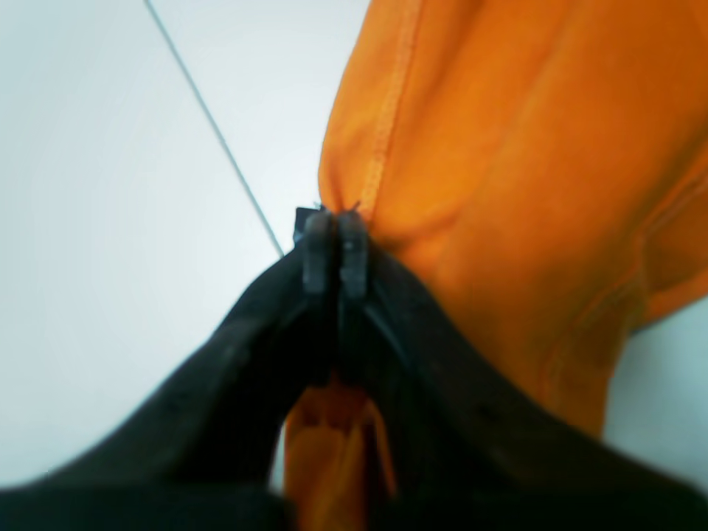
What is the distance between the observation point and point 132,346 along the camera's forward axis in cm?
13.0

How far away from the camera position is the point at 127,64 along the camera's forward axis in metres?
0.129

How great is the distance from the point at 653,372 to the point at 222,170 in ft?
0.428

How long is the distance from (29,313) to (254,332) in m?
0.118

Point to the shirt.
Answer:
(521, 184)

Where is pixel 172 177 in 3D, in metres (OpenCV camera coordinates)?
(-0.058, -0.028, 0.126)

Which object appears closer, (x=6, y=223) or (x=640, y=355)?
(x=640, y=355)

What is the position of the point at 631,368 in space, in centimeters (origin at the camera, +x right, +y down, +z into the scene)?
(7.0, 2.6, 10.2)

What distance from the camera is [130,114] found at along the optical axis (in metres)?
0.129

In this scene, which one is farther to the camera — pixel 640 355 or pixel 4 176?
pixel 4 176

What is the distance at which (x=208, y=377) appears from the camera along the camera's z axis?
0.064 m

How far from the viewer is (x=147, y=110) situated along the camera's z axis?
0.127m

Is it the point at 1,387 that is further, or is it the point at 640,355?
the point at 1,387

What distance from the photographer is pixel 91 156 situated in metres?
0.132

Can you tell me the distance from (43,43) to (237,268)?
0.356ft

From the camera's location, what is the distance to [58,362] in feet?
0.449

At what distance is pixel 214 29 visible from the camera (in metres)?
0.124

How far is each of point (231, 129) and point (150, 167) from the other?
0.100 ft
